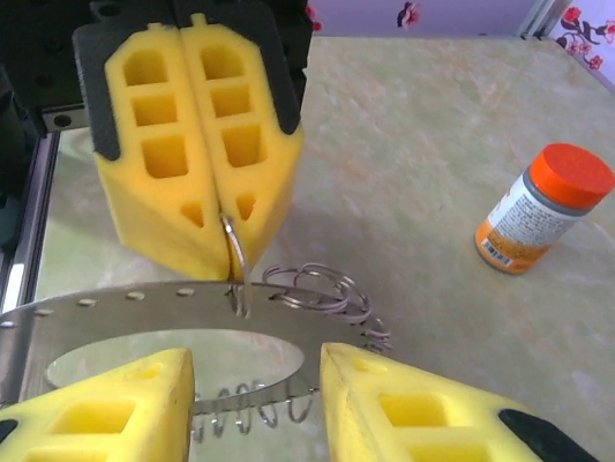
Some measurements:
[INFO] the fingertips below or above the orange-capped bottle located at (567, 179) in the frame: below
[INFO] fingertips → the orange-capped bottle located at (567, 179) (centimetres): 31.5
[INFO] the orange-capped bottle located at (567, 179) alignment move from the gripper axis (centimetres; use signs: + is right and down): 22.1, 5.1
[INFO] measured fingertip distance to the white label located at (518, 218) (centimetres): 33.1
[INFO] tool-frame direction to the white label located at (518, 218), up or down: down
